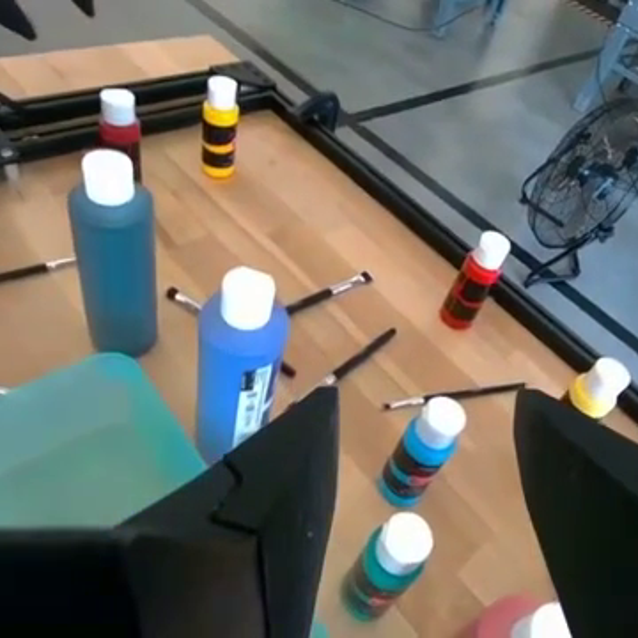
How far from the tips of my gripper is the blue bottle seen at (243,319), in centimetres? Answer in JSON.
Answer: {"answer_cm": 21.2}
